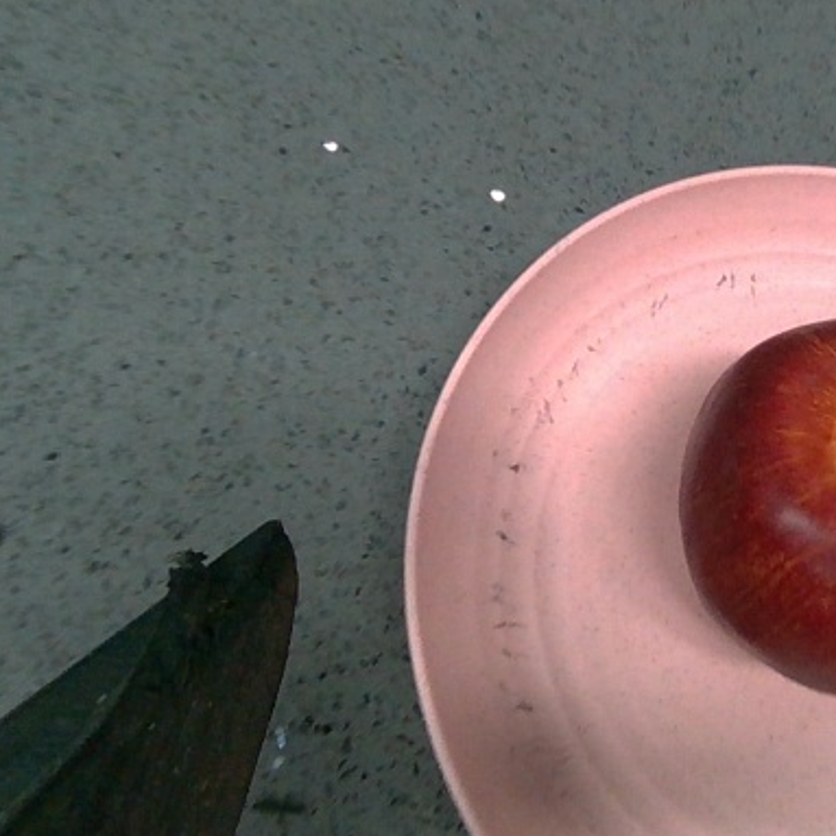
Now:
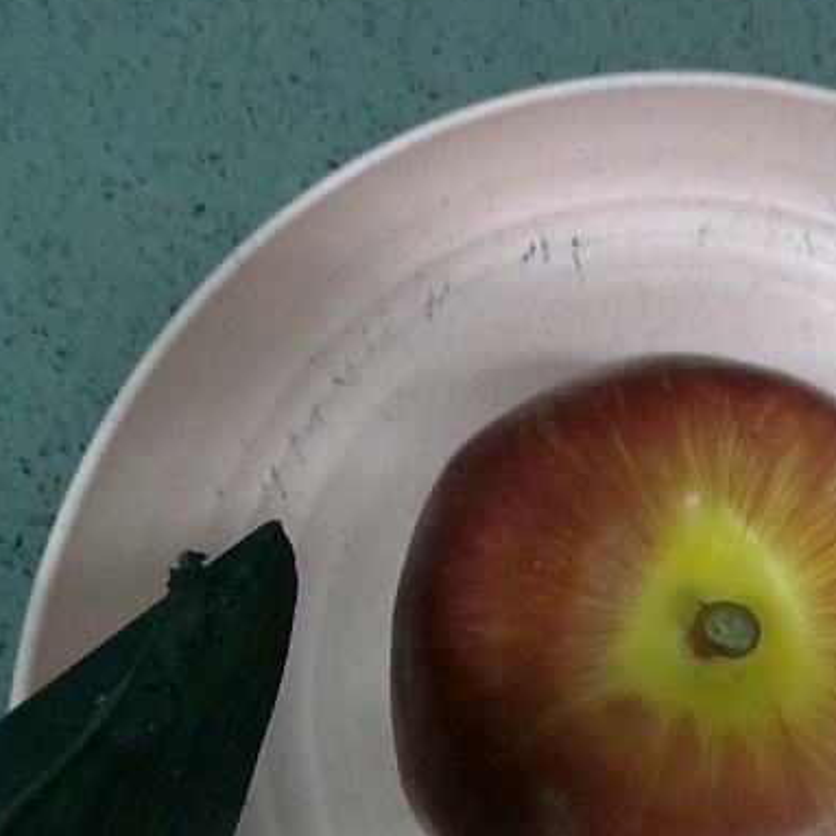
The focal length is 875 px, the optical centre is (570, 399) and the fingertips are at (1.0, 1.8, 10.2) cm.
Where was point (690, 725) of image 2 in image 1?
out of view
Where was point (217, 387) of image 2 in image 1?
[523, 336]
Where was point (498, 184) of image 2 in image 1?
[709, 230]
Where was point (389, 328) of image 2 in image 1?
[626, 318]
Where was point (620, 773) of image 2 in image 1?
out of view
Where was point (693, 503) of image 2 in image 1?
out of view
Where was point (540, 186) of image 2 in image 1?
[734, 236]
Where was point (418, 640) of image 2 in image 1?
[739, 442]
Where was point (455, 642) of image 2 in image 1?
[770, 439]
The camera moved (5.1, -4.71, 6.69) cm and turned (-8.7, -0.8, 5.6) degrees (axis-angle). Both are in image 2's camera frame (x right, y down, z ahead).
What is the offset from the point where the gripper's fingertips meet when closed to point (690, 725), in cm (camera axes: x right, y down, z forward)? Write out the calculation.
Same point in image 1: out of view, so can't triangulate
Depth by eye ≈ 9.0 cm
Right of the camera = (x - centre x) * depth / focal length = (690 - 570) * 9.0 / 875 = 1.2 cm
Down from the camera = (y - centre y) * depth / focal length = (725 - 399) * 9.0 / 875 = 3.4 cm
Offset = (right, down, depth) - fingertips = (1.2, 3.4, 9.0) - (1.0, 1.8, 10.2) = (0.2, 1.6, -1.2) cm
Would the fingertips close on that exact spot? yes
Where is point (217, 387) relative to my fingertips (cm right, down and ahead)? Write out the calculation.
Same point in image 1: (523, 336)
Lens distortion: small
With the camera's turn undone = (523, 336) rotated by (8.7, 0.8, -5.6) degrees = (522, 205)
Parallax in x = 522 - 217 = 305 px
Pixels from centre = 522 - 570 = -48 px
Depth = (focal length * move right - pixels from centre * move ahead) / parallax = (875 * 5.1 - (-48) * 6.69) / 305 = (4462.5 - (-321.12)) / 305 = 4783.62 / 305 = 15.7 cm
Right of the camera = (x - centre x) * depth / focal length = (217 - 570) * 15.7 / 875 = -6.3 cm
Down from the camera = (y - centre y) * depth / focal length = (387 - 399) * 15.7 / 875 = -0.2 cm
Offset = (right, down, depth) - fingertips = (-6.3, -0.2, 15.7) - (1.0, 1.8, 10.2) = (-7.3, -2.0, 5.5) cm
Would the fingertips close on that exact spot? no
